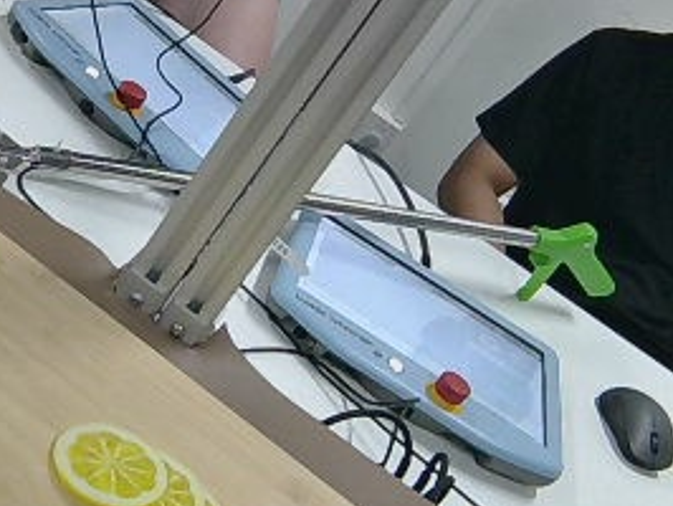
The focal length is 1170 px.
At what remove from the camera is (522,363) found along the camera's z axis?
46.42 inches

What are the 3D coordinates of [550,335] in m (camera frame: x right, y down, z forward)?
(0.233, 0.089, 1.343)

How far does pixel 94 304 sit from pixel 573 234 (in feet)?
2.411

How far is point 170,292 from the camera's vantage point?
2.352 feet

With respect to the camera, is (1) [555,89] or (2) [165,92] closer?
(2) [165,92]

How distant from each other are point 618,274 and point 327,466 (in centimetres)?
106.0

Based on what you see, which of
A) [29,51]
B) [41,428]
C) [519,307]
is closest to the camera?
[41,428]

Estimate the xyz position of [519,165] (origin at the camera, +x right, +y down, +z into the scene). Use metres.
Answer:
(0.262, -0.128, 1.733)

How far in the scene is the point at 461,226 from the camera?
1231mm

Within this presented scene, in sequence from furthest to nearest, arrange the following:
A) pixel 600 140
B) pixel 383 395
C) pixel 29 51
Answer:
pixel 600 140 → pixel 29 51 → pixel 383 395

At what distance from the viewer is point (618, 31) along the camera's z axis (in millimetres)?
1715

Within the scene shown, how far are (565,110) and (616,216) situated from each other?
0.539 feet

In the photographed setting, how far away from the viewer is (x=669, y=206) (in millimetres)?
1672

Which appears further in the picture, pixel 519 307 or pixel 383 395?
pixel 519 307

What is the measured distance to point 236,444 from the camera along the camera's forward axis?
669 mm

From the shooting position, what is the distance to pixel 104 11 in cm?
124.4

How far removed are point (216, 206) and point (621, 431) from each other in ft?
2.232

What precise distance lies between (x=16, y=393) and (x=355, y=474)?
23.8 cm

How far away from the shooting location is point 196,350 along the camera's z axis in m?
0.726

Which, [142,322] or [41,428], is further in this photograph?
[142,322]

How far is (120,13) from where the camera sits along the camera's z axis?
125.9 centimetres

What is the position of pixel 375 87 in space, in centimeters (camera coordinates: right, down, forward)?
(2.1, -9.1, 64.6)

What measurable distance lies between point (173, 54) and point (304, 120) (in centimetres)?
63.4
